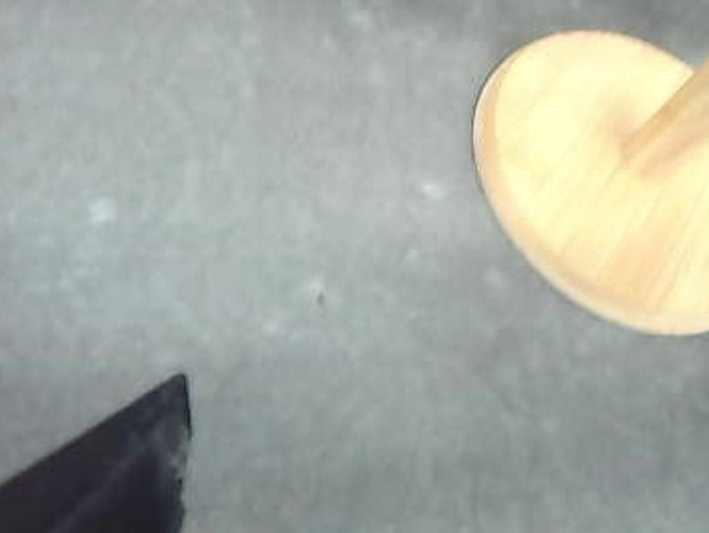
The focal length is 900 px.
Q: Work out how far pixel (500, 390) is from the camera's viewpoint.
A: 33.7 centimeters
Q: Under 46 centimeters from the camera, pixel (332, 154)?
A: Yes
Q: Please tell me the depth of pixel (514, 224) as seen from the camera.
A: 36.6 centimeters
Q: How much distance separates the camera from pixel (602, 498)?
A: 32.9 centimeters
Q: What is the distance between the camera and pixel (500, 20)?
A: 42.8 centimeters
